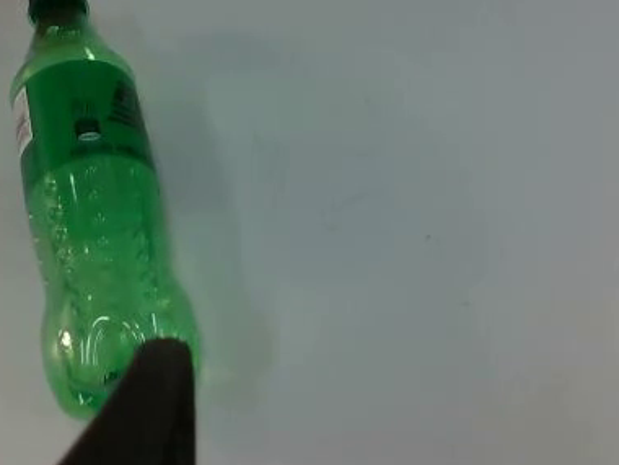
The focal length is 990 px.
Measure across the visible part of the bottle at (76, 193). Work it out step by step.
True size ≈ 5.6 cm
Endpoints: (27, 206), (154, 174)
Apparent size = √((154 − 27)² + (206 − 174)²) = 131 px
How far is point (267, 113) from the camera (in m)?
0.516
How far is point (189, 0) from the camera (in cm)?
57.5
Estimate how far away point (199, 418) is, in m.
0.412
